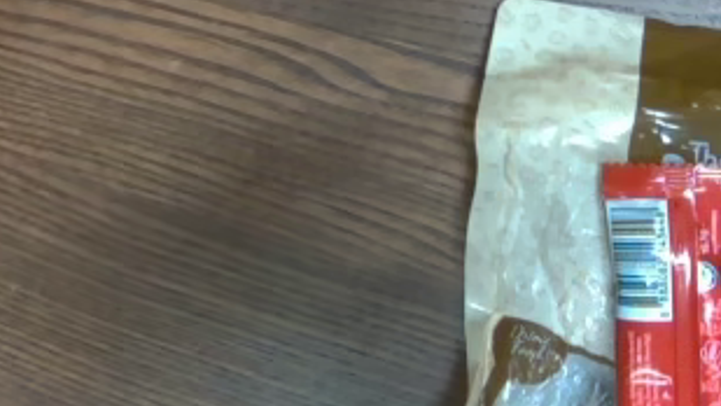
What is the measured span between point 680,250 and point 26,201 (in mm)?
218

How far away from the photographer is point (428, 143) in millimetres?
247

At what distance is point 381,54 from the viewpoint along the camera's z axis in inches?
9.68

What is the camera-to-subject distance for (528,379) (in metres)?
0.237

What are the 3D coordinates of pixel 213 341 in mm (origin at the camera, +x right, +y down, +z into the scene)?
(-52, 48, 268)

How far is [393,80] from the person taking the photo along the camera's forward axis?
0.808 ft

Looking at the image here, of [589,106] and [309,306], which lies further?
[309,306]

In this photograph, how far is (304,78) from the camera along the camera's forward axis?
25.1 cm

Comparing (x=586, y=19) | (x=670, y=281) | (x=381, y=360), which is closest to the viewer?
(x=670, y=281)

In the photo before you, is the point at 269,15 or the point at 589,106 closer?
the point at 589,106

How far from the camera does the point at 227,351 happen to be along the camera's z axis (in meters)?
0.268

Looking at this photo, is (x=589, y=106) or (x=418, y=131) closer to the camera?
(x=589, y=106)

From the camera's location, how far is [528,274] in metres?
0.229

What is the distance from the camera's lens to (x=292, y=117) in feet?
0.831

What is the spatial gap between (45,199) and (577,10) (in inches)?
7.64

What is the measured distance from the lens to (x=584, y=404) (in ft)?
0.765

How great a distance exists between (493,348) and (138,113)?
0.143 m

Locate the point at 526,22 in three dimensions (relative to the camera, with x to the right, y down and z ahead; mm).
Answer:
(51, -56, 234)

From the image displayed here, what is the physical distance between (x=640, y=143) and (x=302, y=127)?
0.106 meters

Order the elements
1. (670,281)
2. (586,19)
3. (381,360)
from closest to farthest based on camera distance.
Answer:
(670,281)
(586,19)
(381,360)

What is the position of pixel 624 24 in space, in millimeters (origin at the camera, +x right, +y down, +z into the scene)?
(80, -55, 230)

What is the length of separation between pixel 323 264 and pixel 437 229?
0.133 feet

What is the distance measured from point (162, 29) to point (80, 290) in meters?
0.099
